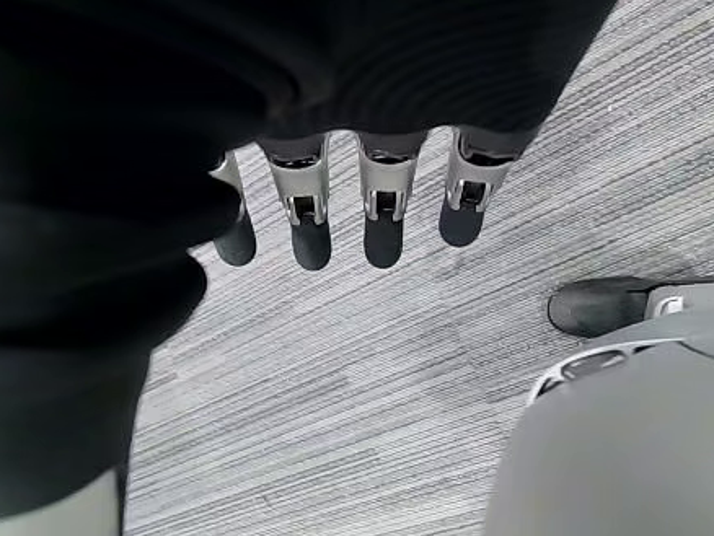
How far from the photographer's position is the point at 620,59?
0.557 m

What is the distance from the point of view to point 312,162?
0.134m

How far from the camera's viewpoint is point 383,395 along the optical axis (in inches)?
29.14

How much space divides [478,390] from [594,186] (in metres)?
0.290

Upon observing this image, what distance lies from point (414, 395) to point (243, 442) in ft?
1.143

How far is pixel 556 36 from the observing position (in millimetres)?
75

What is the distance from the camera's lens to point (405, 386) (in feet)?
2.369

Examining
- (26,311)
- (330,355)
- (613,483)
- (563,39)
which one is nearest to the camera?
(26,311)

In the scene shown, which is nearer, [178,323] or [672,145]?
[178,323]

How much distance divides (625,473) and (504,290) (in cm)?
54.4

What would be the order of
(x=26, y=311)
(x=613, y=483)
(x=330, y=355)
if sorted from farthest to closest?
(x=330, y=355)
(x=613, y=483)
(x=26, y=311)

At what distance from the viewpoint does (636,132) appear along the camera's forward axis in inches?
22.00

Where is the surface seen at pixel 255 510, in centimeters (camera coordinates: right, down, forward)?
(-17.9, 42.7, 89.8)

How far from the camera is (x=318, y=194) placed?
15.3 cm

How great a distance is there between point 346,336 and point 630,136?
1.446 feet

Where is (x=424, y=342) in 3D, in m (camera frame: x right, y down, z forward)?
(0.093, 0.102, 0.698)

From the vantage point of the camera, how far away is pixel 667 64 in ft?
1.786

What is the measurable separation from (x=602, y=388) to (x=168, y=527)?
3.683 ft

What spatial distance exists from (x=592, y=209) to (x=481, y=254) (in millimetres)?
135

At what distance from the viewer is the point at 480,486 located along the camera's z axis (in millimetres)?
692

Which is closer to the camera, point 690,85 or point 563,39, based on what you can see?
point 563,39

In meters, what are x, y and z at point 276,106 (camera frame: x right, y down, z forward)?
(-0.011, -0.022, 0.072)
